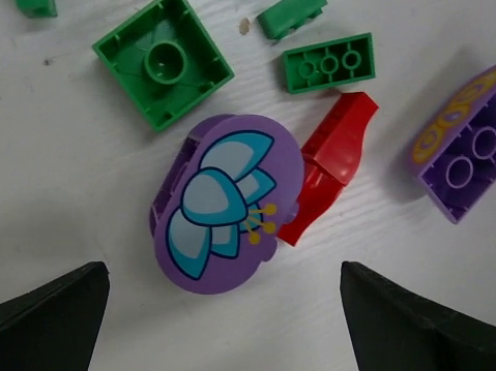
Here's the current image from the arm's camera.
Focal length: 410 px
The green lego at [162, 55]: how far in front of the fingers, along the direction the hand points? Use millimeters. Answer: 43 millimeters or so.
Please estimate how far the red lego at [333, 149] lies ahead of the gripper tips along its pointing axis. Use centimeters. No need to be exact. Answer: 4 centimeters ahead.
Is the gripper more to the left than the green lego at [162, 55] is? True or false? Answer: False.
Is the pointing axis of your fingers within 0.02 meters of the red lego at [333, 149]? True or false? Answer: False.
